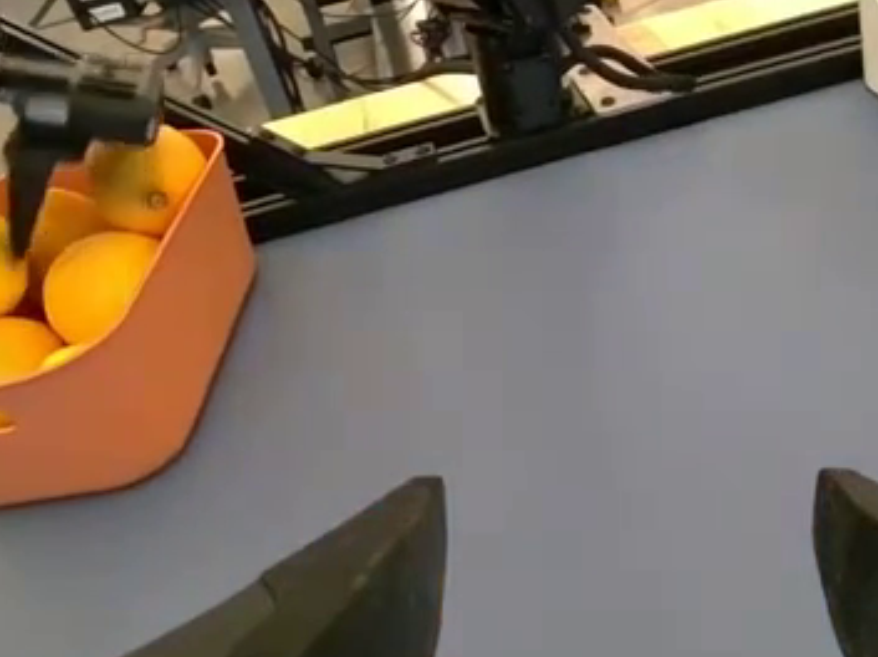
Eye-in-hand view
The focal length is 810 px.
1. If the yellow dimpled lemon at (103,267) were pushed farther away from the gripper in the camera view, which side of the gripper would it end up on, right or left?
left
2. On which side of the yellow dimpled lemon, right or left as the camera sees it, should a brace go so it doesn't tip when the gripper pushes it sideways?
left
